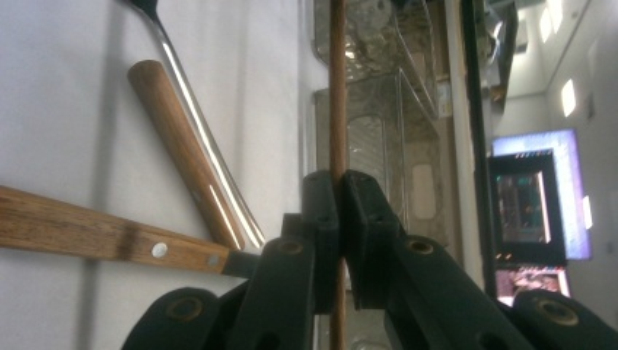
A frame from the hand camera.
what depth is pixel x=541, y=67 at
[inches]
122.2 in.

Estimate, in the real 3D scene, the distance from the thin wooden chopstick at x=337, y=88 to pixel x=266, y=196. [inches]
5.0 in.

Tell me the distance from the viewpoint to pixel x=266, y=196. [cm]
20.8 cm.

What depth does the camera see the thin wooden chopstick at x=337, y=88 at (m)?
0.094 m.

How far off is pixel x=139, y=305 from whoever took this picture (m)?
0.127 m.

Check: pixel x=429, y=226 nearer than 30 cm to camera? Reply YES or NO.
NO.

